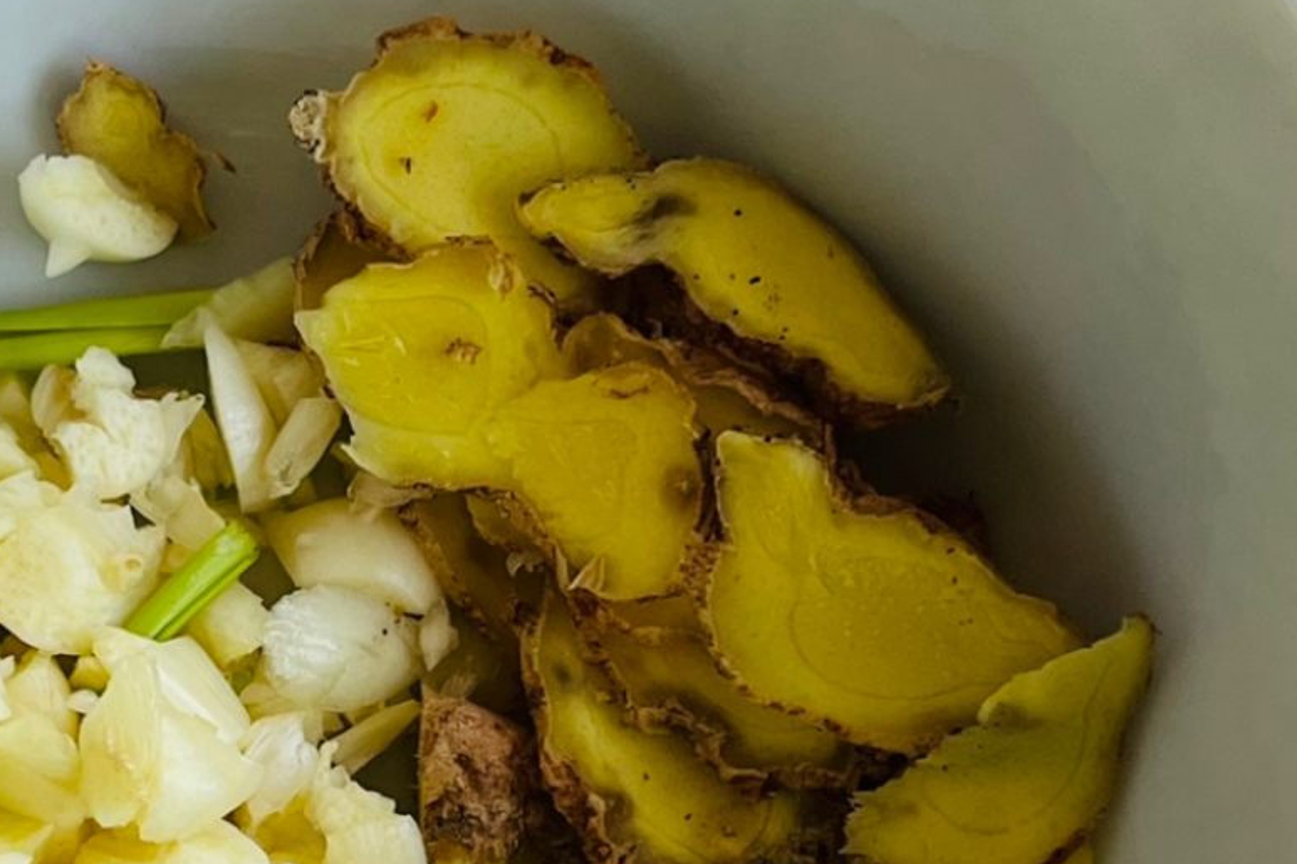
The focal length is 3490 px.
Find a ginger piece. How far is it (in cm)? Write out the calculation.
Location: (749, 275)
Endpoints: (564, 182), (948, 385)
Size in pixels = √((948 − 564)² + (385 − 182)²) = 434 px
Physical size ≈ 2.5 cm
Depth = focal length × physical size ÷ size in pixels = 3490 × 2.5 ÷ 434 = 20.1 cm
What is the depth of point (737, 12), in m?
0.203
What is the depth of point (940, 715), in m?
0.194
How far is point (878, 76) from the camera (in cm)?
20.0
